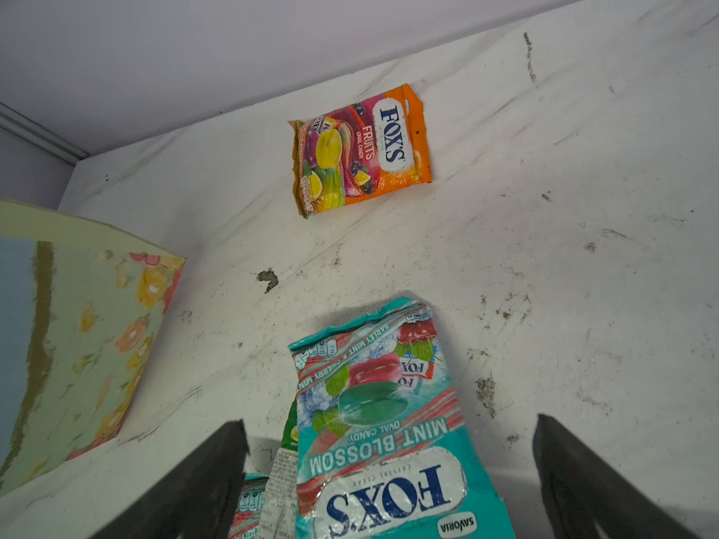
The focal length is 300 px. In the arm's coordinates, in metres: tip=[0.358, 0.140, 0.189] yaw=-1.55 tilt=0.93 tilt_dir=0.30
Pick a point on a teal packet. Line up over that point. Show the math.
Teal packet: pixel (392, 476)
Going straight down, the gripper lands at: (450, 414)
Error right in the picture ≈ -0.036 m
Error up in the picture ≈ -0.032 m
Picture right, in the arm's axes = (cos(yaw), sin(yaw)) = (cos(-1.55), sin(-1.55)) = (0.021, -1.000)
Picture up, in the arm's axes = (-sin(yaw), cos(yaw)) = (1.000, 0.021)
Move = error right × picture right + error up × picture up = -0.036 × (0.021, -1.000) + (-0.032) × (1.000, 0.021) = (-0.033, 0.035) m
New position = tip + move = (0.358, 0.140) + (-0.033, 0.035) = (0.325, 0.175) m
Length of the move = √((-0.033)² + 0.035²) = 0.048 m
Lined up to begin with (within 0.02 m)? 0.048 ≥ 0.02, so no
